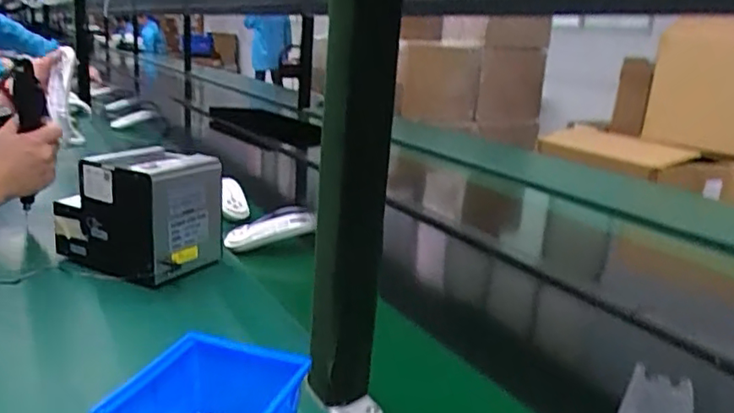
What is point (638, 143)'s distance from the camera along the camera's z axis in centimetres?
224.6

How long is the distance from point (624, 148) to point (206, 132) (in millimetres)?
1557

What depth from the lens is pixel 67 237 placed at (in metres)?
0.76

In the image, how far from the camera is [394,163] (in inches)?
83.65

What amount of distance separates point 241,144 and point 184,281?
4.231 feet

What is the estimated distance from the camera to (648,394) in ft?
1.70

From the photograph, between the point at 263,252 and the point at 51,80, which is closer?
the point at 263,252

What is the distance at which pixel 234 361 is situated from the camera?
46.5cm

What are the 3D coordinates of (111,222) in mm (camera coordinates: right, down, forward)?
(-320, 20, 732)

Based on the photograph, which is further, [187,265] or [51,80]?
[51,80]

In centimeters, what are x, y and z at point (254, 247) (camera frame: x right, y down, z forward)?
(-16.9, 6.2, 88.5)

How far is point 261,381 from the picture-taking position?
0.46m

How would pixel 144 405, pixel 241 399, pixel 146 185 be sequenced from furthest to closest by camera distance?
pixel 146 185, pixel 241 399, pixel 144 405

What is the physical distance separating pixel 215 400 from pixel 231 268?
35.8cm

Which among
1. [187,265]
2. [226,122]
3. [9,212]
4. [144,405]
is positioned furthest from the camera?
[226,122]

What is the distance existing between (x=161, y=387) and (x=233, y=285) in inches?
14.15

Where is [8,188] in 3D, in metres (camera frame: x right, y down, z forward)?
(-0.494, -0.024, 0.803)

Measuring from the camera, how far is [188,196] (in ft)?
2.46

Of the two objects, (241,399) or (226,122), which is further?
(226,122)

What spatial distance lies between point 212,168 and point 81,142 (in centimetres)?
75.1

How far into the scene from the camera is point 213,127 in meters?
2.07

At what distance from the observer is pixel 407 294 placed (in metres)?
1.67

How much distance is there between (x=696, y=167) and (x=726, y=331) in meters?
0.59
